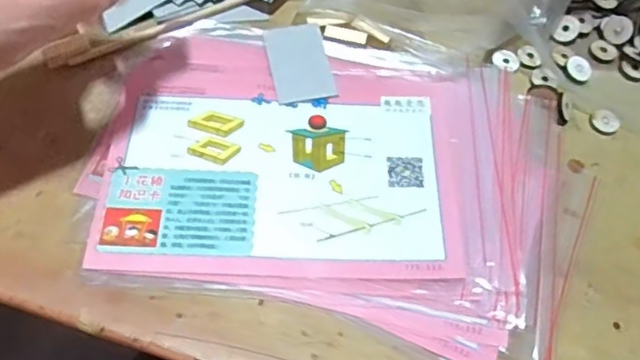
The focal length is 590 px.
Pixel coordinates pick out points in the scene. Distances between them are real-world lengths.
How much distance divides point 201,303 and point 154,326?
27 mm

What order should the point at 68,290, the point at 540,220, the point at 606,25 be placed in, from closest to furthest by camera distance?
the point at 68,290 → the point at 540,220 → the point at 606,25

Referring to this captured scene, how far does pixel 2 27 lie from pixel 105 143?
107mm

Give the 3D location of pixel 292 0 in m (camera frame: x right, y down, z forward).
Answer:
(-0.020, -0.129, 0.429)

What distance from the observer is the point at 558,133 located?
0.388 meters

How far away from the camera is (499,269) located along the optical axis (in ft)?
1.072

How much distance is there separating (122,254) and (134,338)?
4.8 cm

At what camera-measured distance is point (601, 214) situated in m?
0.366

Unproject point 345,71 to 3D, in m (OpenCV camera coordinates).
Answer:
(0.017, -0.073, 0.401)

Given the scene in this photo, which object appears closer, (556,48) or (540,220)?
(540,220)

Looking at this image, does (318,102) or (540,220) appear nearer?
(540,220)

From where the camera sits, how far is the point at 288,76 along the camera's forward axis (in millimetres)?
396

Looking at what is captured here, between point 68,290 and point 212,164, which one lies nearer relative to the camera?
point 68,290

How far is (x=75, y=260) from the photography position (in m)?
0.325

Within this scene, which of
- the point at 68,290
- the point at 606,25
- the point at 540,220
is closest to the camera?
the point at 68,290

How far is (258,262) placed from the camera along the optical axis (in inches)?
13.04

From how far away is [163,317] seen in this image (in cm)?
31.2

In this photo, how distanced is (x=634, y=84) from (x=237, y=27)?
28.3 cm

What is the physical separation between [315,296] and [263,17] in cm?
21.0

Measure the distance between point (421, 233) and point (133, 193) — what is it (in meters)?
0.169

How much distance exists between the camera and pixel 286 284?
327 mm

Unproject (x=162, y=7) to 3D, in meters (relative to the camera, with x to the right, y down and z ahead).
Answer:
(-0.110, -0.121, 0.418)

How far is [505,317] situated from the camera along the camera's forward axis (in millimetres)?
317
